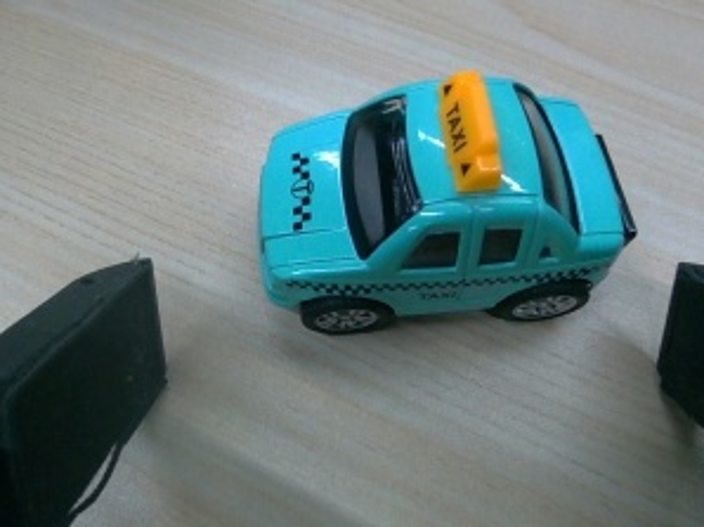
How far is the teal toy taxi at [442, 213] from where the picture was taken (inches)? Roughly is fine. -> Maybe 3 inches.
